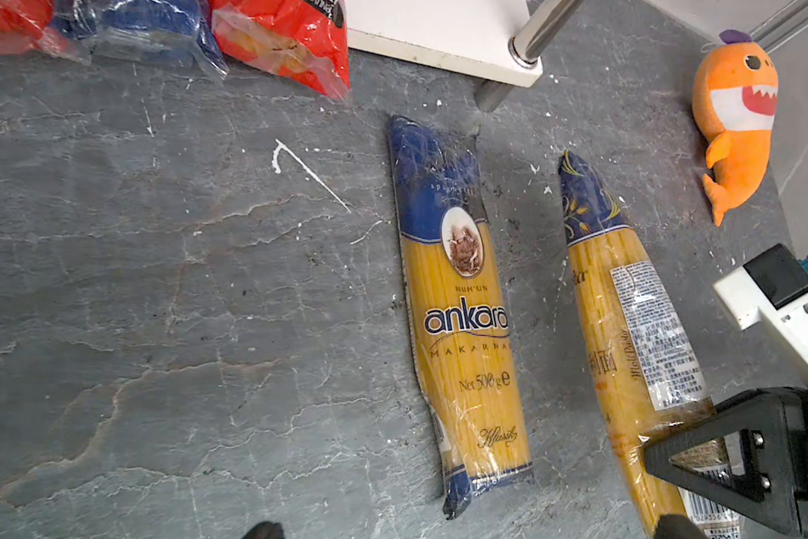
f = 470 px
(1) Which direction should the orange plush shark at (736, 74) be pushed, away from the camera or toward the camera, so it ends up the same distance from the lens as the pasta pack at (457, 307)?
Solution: toward the camera
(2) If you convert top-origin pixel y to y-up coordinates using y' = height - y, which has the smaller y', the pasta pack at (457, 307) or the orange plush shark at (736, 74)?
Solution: the pasta pack
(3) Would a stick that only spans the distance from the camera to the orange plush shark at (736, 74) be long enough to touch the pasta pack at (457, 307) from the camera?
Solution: yes
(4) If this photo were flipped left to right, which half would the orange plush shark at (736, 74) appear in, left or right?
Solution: left
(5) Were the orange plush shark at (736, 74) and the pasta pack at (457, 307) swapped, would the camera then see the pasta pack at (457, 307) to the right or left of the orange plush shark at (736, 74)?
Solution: right
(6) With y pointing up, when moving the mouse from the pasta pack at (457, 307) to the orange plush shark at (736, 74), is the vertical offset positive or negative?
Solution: positive
